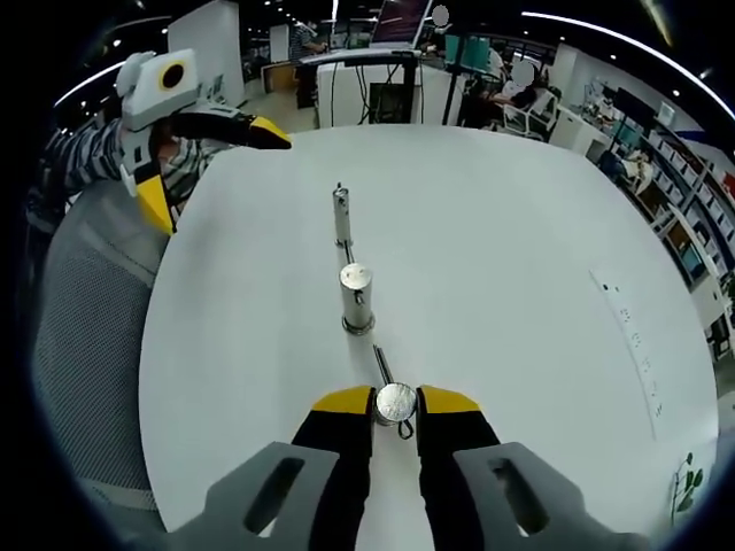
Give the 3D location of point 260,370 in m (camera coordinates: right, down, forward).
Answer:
(-0.096, 0.070, 0.167)

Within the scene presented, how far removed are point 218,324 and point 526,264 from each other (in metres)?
0.327

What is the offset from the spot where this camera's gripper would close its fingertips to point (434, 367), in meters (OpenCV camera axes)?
(0.037, 0.006, 0.053)

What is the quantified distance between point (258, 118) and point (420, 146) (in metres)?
0.307

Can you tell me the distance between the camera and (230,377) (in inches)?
6.28

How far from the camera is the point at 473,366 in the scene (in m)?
0.179

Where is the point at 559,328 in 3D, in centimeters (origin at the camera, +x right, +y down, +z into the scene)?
(18.4, 4.9, 20.0)

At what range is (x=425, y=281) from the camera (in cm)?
22.3

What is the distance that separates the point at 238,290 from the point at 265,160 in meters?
0.269

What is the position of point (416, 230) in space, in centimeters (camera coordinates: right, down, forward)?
(3.8, -5.6, 26.2)

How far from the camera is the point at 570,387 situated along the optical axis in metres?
0.164

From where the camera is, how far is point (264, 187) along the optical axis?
0.301 metres

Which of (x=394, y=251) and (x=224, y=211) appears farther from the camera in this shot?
(x=224, y=211)

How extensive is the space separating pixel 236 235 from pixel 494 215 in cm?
32.5

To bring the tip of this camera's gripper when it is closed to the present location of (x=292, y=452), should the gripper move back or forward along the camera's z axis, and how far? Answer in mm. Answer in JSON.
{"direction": "back", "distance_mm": 71}

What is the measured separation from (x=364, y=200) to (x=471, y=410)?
261 millimetres

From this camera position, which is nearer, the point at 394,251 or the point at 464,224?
the point at 394,251

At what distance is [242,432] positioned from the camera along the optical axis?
136 millimetres

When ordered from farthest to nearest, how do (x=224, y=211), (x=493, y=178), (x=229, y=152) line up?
(x=229, y=152) → (x=493, y=178) → (x=224, y=211)

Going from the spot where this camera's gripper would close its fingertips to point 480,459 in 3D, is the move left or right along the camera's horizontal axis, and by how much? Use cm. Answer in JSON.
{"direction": "right", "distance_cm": 2.3}

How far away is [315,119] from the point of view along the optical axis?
2.337m

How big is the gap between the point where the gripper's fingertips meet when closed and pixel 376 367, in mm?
52

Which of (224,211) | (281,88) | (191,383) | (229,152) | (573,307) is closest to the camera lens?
(191,383)

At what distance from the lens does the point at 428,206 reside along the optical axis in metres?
0.288

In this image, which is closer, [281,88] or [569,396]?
[569,396]

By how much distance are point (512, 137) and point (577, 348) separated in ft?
1.941

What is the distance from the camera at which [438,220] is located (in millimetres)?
273
